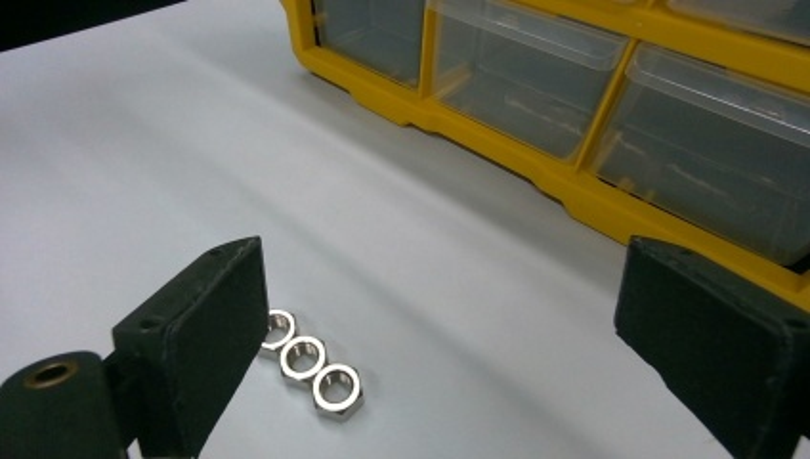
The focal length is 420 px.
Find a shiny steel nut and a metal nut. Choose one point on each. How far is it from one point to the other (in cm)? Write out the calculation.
Shiny steel nut: at (339, 373), depth: about 18.4 cm
Metal nut: at (279, 318), depth: about 20.2 cm
Offset across the image: about 3.8 cm
Depth offset = 20.2 - 18.4 = 1.8 cm
Distance = sqrt(offset across the image^2 + depth offset^2) = sqrt(3.8^2 + 1.8^2) = 4.2 cm
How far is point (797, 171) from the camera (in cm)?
18.1
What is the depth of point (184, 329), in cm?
6.4
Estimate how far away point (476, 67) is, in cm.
26.3
